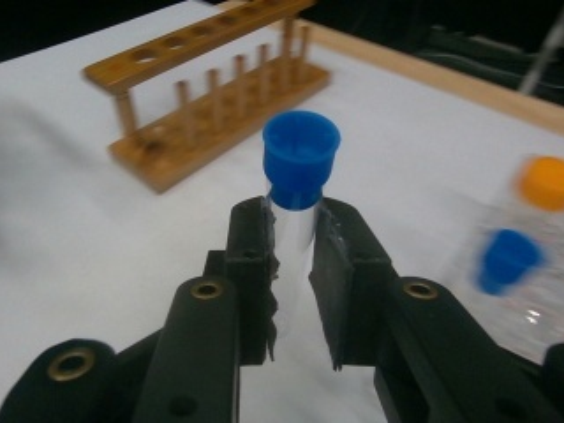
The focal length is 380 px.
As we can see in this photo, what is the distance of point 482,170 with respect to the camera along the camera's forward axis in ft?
1.116

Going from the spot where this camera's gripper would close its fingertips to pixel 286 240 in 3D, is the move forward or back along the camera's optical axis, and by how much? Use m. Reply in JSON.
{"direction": "back", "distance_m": 0.027}

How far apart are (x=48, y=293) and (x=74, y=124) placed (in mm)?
193

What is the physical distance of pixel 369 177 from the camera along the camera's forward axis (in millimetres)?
327

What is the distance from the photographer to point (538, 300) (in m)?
0.172

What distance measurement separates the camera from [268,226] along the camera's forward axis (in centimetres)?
8.4

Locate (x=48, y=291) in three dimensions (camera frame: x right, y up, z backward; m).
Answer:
(-0.149, -0.051, -0.233)

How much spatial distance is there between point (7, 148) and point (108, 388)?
364 mm

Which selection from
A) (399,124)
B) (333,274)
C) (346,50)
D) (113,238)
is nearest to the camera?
(333,274)

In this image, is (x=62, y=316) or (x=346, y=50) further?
(x=346, y=50)

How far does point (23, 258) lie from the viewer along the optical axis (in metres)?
0.249

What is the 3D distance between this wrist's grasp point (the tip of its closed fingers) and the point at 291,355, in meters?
0.129

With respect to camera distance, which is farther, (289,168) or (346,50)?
(346,50)

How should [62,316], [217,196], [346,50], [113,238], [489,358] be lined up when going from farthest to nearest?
[346,50] > [217,196] > [113,238] > [62,316] > [489,358]

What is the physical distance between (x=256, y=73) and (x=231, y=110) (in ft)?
0.251

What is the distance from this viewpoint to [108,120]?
0.365m

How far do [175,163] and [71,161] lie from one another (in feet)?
0.328

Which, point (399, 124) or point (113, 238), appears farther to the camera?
point (399, 124)

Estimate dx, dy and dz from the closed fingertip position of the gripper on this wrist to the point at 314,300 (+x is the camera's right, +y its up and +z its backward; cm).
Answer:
(2.0, -4.9, -12.8)

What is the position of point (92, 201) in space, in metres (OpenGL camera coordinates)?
(-0.148, 0.008, -0.289)

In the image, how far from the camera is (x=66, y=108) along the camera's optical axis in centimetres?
37.6

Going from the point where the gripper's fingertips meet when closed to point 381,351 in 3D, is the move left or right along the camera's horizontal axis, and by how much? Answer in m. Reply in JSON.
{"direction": "right", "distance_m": 0.019}

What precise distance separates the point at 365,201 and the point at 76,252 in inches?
8.53

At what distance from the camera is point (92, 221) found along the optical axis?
0.906ft

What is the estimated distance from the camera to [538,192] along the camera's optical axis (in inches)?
5.80

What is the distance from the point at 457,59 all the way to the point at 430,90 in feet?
5.499

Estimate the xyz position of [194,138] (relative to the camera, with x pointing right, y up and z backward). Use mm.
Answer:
(-72, 60, -310)
